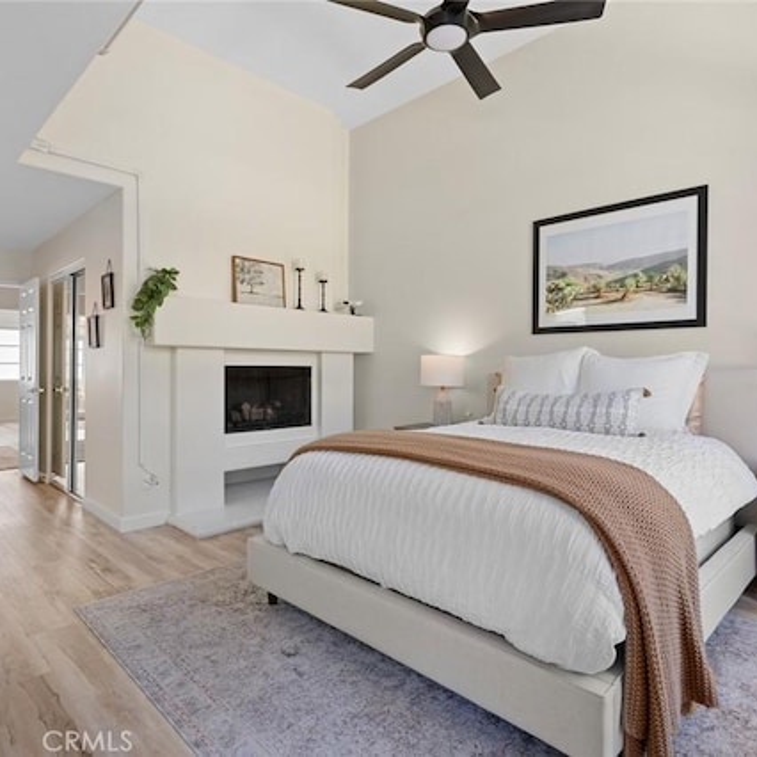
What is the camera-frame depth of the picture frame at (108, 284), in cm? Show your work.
Edges: (108, 258), (111, 309)
Physical size across the view ≈ 36.0 cm
Size in pixels = √((111 − 108)² + (309 − 258)²) = 51 px
Focal length ≈ 530 px
Depth = focal length × physical size ÷ size in pixels = 530 × 36.0 ÷ 51 = 374.1 cm
